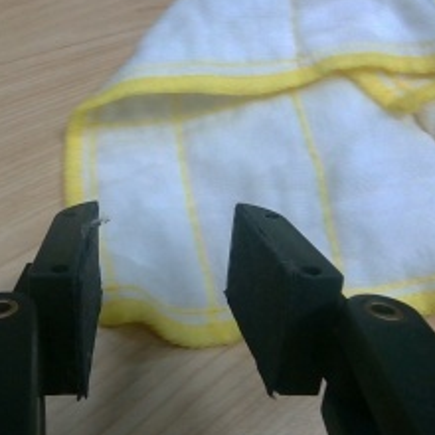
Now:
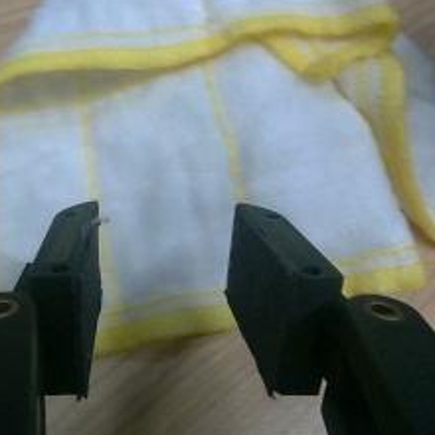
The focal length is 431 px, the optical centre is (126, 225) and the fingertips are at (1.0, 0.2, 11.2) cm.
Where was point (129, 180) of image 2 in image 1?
[222, 194]
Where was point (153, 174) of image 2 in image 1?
[245, 190]
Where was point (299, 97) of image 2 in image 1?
[383, 128]
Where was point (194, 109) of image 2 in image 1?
[284, 134]
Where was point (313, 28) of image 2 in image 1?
[398, 66]
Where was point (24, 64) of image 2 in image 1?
[134, 86]
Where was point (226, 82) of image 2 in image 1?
[315, 111]
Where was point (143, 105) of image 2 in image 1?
[235, 128]
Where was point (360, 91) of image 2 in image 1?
out of view
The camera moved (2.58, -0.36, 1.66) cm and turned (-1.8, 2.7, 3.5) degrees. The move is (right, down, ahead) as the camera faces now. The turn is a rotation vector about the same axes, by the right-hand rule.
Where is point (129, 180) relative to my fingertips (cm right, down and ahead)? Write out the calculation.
Same point in image 1: (222, 194)
Lens distortion: small
With the camera's turn undone = (222, 194) rotated by (1.8, -2.7, -3.5) degrees = (199, 176)
Shift in x = 199 - 129 = 70 px
Pixels from centre = 199 - 126 = 73 px
Depth = (focal length * move right - pixels from centre * move ahead) / shift = (431 * 2.58 - 73 * 1.66) / 70 = (1111.98 - 121.18) / 70 = 990.8 / 70 = 14.2 cm
Right of the camera = (x - centre x) * depth / focal length = (129 - 126) * 14.2 / 431 = 0.1 cm
Down from the camera = (y - centre y) * depth / focal length = (180 - 225) * 14.2 / 431 = -1.5 cm
From the fingertips = (right, down, depth) - fingertips = (0.1, -1.5, 14.2) - (1.0, 0.2, 11.2) = (-0.9, -1.7, 3.0) cm
If I closed now, would that point be between the fingertips? no
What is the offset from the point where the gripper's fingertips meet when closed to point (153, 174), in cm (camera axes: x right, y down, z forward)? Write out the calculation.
Same point in image 1: (245, 190)
Lens distortion: small
With the camera's turn undone = (245, 190) rotated by (1.8, -2.7, -3.5) degrees = (221, 170)
Shift in x = 221 - 153 = 68 px
Pixels from centre = 221 - 126 = 95 px
Depth = (focal length * move right - pixels from centre * move ahead) / shift = (431 * 2.58 - 95 * 1.66) / 68 = (1111.98 - 157.7) / 68 = 954.28 / 68 = 14.0 cm
Right of the camera = (x - centre x) * depth / focal length = (153 - 126) * 14.0 / 431 = 0.9 cm
Down from the camera = (y - centre y) * depth / focal length = (174 - 225) * 14.0 / 431 = -1.7 cm
From the fingertips = (right, down, depth) - fingertips = (0.9, -1.7, 14.0) - (1.0, 0.2, 11.2) = (-0.1, -1.9, 2.8) cm
If I closed now, would that point be between the fingertips? no
